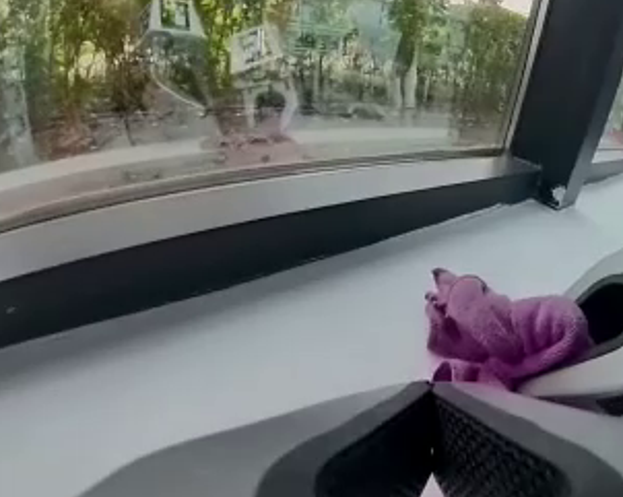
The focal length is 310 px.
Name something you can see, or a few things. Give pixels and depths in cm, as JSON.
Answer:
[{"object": "cloth", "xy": [504, 333], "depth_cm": 14.5}]

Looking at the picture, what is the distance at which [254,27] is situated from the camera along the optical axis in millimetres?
246

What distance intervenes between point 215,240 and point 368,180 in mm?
151

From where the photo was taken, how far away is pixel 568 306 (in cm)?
12.4

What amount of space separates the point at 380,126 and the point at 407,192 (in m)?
0.11

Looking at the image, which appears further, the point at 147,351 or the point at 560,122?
the point at 560,122

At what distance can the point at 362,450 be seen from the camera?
69mm

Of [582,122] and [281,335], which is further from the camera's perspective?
[582,122]

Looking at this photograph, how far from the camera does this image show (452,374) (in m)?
0.15

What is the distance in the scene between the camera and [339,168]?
1.044ft

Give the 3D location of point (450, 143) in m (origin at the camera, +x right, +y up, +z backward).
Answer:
(0.188, 0.150, -0.390)

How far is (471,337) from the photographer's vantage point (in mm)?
158

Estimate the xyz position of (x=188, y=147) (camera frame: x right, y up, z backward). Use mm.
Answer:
(-111, 86, -279)

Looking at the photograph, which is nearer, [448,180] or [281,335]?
[281,335]

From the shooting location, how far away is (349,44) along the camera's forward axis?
279 millimetres

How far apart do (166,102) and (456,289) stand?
10.70 inches

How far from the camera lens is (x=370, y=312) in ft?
0.76

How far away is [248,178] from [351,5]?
0.636 ft
